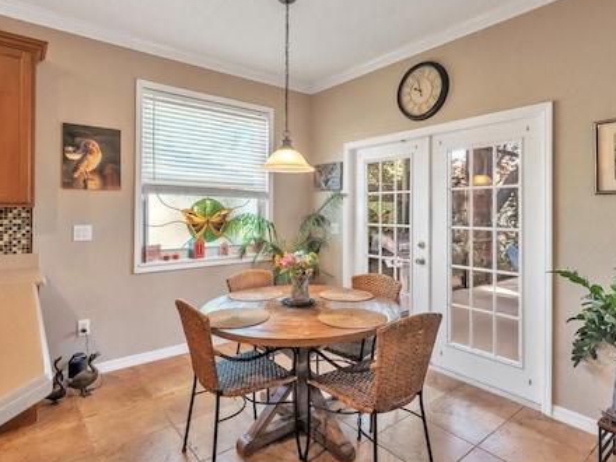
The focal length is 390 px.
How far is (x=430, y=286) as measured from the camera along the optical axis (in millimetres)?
3184

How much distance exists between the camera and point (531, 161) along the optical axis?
8.33ft

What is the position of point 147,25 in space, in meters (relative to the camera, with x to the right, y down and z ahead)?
(-1.20, -1.53, 2.88)

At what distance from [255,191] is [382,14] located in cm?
194

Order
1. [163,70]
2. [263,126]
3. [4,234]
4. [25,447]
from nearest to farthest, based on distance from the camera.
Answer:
[25,447], [4,234], [163,70], [263,126]

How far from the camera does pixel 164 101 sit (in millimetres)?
3315

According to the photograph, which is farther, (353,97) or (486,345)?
(353,97)

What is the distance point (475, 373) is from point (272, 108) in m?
2.97

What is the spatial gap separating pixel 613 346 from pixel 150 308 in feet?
10.4

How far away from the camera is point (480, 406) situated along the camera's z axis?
8.62 feet

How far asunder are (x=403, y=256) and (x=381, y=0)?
1.98 metres

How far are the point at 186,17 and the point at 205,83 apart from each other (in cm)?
77

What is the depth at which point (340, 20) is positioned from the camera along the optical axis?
2.77m

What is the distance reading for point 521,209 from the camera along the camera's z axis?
8.55 feet

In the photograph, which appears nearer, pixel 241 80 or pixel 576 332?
pixel 576 332

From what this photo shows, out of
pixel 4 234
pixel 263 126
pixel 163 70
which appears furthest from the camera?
pixel 263 126

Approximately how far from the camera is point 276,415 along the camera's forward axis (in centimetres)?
234

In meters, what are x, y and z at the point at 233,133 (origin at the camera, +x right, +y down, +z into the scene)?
(-0.72, -0.94, 3.73)

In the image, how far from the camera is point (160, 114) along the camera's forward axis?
330 centimetres

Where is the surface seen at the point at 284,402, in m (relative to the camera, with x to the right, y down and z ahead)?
(-0.13, 0.96, 2.25)

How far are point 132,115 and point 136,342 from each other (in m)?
1.85

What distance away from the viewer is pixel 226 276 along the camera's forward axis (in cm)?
374

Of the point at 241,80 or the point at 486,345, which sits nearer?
the point at 486,345
